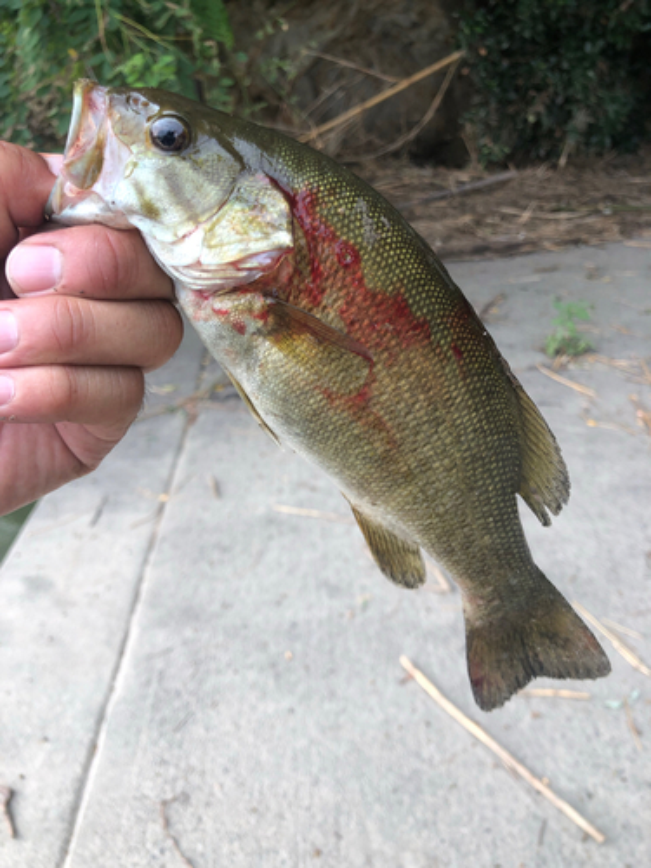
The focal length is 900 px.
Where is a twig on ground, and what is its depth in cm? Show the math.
Pixel: (500, 752)
Edge pixels: (400, 660), (603, 841)
Size in the image = sqrt((603 - 400)**2 + (841 - 660)**2) = 272 px
Real size ~ 18.0 cm
Distance from the camera = focal length * real size / size in the image = 900 * 18.0 / 272 = 59.6 cm
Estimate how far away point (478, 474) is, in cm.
40.2
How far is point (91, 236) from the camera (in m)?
0.36
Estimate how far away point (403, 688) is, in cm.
66.3
